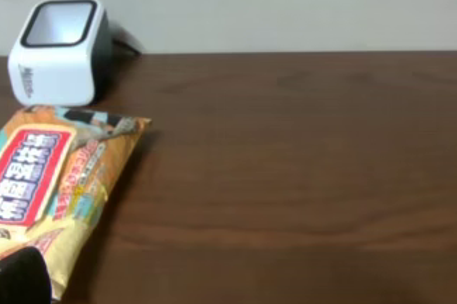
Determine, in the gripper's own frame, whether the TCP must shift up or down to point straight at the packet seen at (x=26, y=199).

Down

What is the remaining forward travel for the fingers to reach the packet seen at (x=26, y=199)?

18.1 centimeters

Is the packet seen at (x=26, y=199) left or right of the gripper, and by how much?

Left 16.6 centimeters

